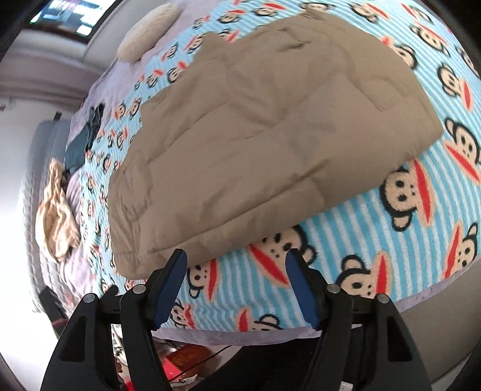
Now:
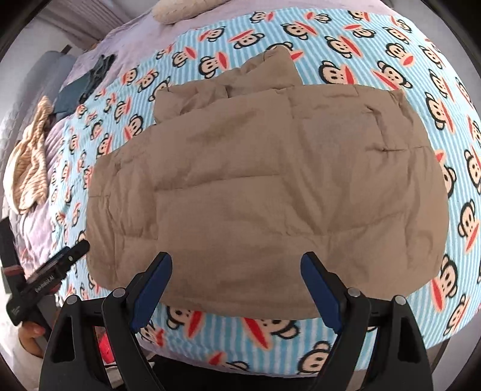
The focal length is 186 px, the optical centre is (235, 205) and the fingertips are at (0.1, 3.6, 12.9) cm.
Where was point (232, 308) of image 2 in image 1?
[229, 229]
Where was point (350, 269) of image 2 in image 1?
[313, 134]
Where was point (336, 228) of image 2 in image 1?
[285, 112]
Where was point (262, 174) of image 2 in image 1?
[213, 108]
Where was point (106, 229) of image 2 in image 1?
[125, 222]
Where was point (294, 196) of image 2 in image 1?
[240, 109]
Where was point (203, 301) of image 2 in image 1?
[204, 234]
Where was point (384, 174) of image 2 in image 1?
[304, 56]
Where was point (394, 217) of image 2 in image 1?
[334, 76]
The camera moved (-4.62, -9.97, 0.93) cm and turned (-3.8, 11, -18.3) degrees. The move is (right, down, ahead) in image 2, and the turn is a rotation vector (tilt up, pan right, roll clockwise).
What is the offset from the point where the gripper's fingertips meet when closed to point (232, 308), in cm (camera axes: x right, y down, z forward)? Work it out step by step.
Match in image 1: (229, 229)
Lens distortion: too large to triangulate
Depth ~ 16.7 cm
Right of the camera ~ -0.3 cm
Down from the camera ~ 10.3 cm
Offset = (right, down, depth) - fingertips = (-0.3, 10.3, 16.7) - (0.1, 3.6, 12.9) = (-0.4, 6.7, 3.8) cm
Between the fingers? no
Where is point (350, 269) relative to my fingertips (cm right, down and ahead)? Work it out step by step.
Match in image 1: (313, 134)
Lens distortion: too large to triangulate
Depth ~ 12.7 cm
Right of the camera ~ 9.6 cm
Down from the camera ~ 5.3 cm
Offset = (right, down, depth) - fingertips = (9.6, 5.3, 12.7) - (0.1, 3.6, 12.9) = (9.5, 1.7, -0.2) cm
Between the fingers? no
